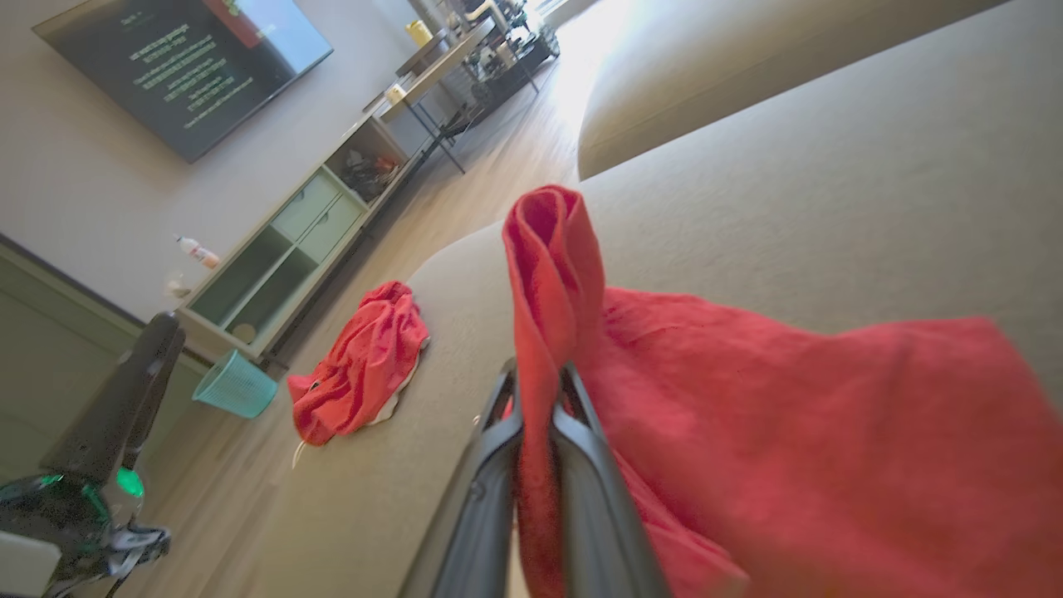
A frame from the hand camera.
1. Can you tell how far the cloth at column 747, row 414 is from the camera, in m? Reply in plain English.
In camera coordinates, the cloth at column 747, row 414 has a depth of 0.150 m.
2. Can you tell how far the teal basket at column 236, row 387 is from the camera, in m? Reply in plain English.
In camera coordinates, the teal basket at column 236, row 387 has a depth of 1.665 m.
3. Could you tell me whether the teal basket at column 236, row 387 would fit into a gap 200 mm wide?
no
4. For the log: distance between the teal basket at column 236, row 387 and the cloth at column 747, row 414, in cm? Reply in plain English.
The distance separating the teal basket at column 236, row 387 and the cloth at column 747, row 414 is roughly 200.2 cm.
